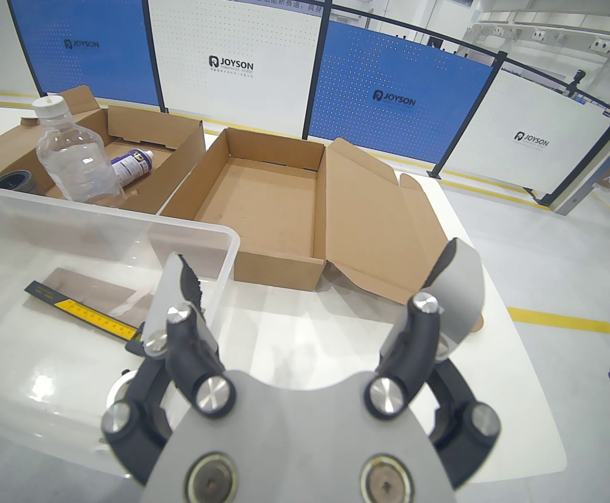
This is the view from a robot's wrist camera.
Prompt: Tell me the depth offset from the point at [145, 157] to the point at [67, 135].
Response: Approximately -178 mm

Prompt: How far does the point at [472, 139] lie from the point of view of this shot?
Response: Approximately 2190 mm

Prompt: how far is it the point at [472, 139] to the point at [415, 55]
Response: Approximately 1013 mm

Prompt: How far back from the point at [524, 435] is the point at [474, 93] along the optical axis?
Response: Approximately 1672 mm

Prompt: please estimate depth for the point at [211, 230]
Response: Approximately 237 mm

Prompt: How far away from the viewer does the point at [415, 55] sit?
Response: Approximately 1780 mm

